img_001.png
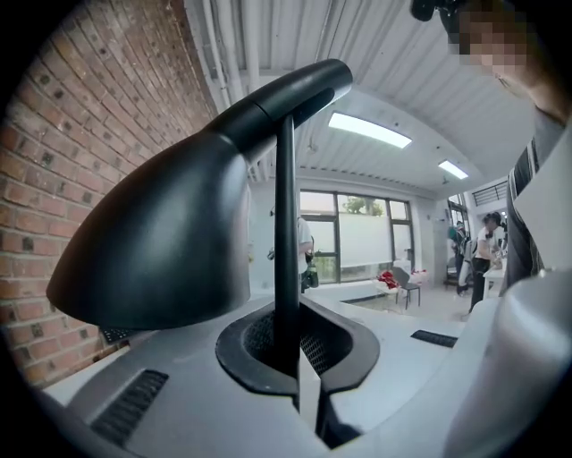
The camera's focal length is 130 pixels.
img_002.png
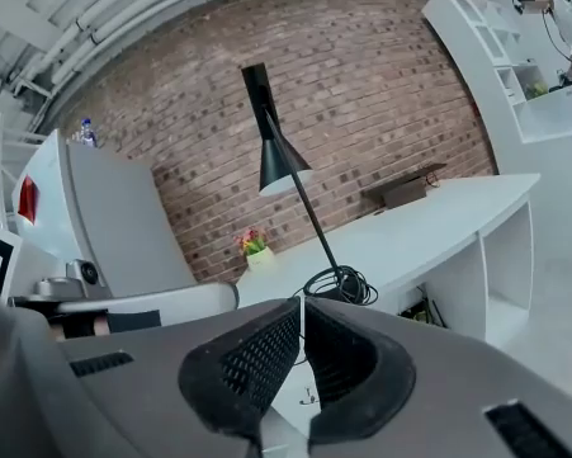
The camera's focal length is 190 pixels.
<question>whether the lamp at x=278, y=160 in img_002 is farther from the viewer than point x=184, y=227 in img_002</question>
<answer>No.</answer>
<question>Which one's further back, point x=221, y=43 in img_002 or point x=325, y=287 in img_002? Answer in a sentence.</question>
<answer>The more distant is point x=221, y=43 in img_002.</answer>
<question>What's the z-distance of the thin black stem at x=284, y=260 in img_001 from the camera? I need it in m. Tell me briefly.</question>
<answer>0.09 m from the camera.</answer>
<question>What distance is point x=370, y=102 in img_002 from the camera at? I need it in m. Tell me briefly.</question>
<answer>Close to 0.86 m.</answer>
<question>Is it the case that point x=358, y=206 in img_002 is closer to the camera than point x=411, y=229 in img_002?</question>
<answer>No.</answer>
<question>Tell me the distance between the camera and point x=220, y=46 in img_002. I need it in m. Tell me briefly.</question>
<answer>Around 0.83 m.</answer>
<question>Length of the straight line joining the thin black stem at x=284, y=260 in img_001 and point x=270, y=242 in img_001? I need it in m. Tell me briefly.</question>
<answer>About 2.37 m, straight-line.</answer>
